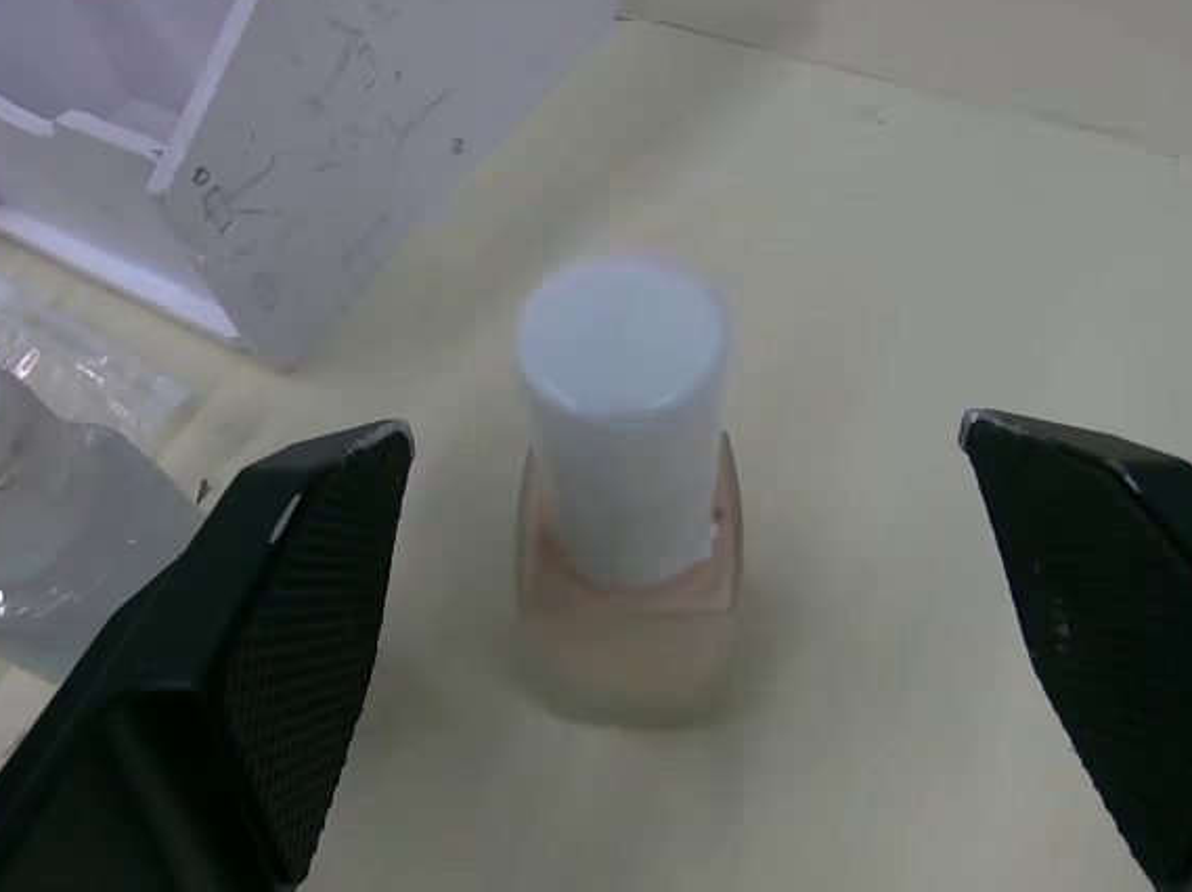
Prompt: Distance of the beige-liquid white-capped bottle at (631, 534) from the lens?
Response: I'd say 4.2 in.

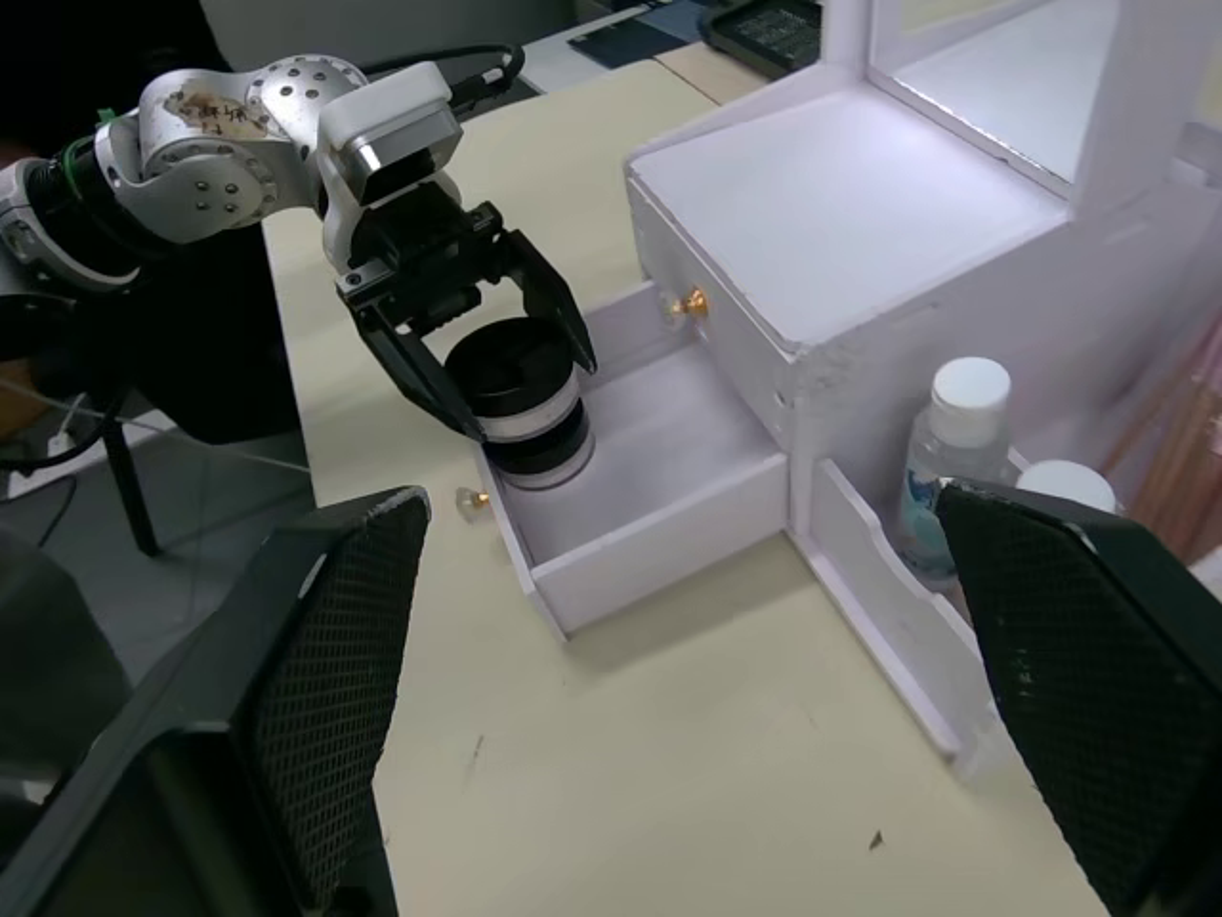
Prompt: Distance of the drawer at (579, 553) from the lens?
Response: I'd say 11.5 in.

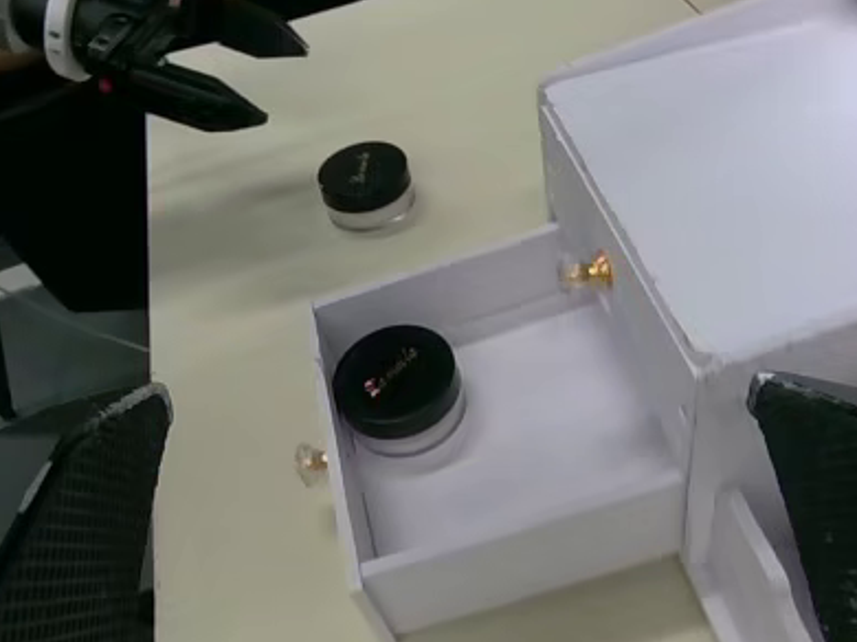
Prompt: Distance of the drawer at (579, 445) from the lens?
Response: I'd say 14.0 in.

